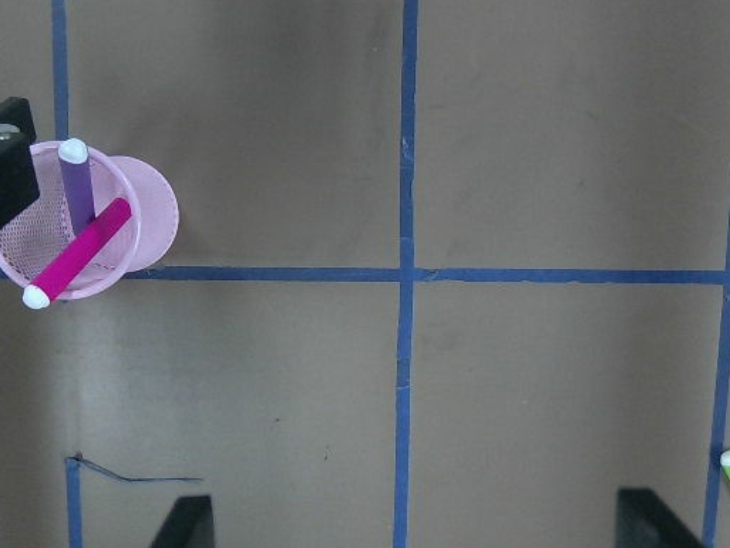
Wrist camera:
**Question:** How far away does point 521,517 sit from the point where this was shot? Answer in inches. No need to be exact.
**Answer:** 20 in

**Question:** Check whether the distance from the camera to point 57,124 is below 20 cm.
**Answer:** no

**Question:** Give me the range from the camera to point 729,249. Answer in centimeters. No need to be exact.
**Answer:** 48 cm

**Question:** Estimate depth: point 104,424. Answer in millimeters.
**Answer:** 492 mm

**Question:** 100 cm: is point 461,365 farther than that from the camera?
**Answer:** no

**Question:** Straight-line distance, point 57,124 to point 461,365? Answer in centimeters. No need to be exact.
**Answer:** 34 cm

